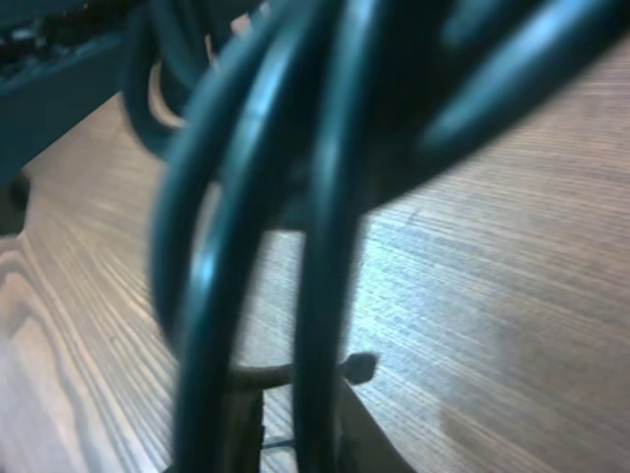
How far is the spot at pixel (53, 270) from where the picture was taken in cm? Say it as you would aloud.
Forty-nine centimetres
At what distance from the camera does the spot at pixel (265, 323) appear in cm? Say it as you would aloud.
Twenty-nine centimetres
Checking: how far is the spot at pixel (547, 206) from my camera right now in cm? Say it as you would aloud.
Twenty-two centimetres
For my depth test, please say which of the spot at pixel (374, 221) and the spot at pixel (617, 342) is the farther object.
The spot at pixel (374, 221)
